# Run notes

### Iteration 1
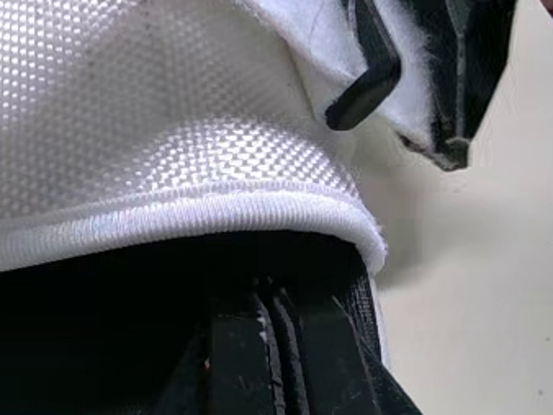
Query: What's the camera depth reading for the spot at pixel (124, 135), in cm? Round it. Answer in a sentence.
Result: That's 8 cm.

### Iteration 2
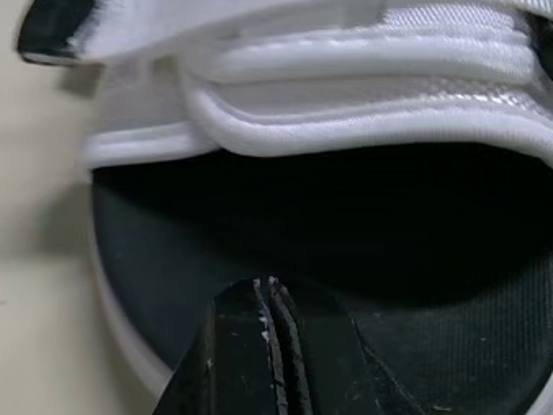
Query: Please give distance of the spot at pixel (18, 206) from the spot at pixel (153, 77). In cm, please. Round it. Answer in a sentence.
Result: I get 4 cm.
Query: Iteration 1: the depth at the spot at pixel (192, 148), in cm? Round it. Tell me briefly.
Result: Close to 8 cm.
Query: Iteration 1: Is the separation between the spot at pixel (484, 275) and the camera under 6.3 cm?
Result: No.
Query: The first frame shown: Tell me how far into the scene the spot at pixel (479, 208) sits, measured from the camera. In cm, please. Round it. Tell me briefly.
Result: Around 14 cm.
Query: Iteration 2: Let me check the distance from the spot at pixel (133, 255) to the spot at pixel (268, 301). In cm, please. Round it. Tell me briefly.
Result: Somewhere around 4 cm.
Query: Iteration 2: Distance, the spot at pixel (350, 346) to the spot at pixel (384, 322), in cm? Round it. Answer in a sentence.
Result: I'd say 3 cm.
